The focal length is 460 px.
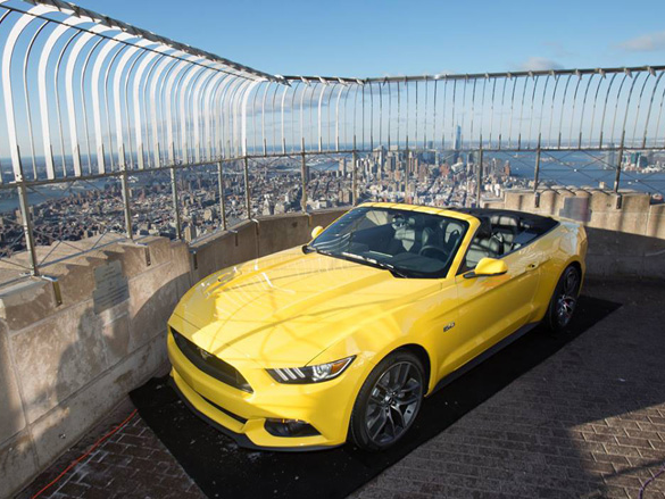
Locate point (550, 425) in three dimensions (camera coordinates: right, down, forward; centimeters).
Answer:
(175, 141, 367)

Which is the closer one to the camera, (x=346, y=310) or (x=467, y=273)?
(x=346, y=310)

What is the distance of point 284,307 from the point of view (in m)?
3.36

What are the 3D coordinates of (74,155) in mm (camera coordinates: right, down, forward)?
(-2247, -822, 3958)

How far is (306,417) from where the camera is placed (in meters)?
2.86

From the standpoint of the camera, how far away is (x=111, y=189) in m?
4.43

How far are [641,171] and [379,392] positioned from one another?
720 cm

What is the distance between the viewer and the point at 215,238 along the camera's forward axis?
19.5 feet

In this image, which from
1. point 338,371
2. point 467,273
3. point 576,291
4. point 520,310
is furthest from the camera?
point 576,291

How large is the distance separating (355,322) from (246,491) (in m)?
1.32

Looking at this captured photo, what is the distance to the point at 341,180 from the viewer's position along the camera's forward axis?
8689 millimetres

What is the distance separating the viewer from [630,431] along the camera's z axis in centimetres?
361

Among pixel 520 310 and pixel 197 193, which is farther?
pixel 197 193

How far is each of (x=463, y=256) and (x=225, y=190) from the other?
3.88 m

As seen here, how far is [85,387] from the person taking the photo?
3.69 m

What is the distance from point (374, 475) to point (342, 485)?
0.78 ft

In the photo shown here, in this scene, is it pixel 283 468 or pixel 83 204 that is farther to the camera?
pixel 83 204

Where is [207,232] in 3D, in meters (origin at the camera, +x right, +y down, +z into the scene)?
(-1.67, -0.23, 6.09)

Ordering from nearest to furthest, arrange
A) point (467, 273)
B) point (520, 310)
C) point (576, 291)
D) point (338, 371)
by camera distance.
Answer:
1. point (338, 371)
2. point (467, 273)
3. point (520, 310)
4. point (576, 291)

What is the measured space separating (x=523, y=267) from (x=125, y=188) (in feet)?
13.1

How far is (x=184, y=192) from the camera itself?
5.69m

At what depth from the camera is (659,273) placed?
761cm

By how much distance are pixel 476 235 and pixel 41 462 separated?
3.88m
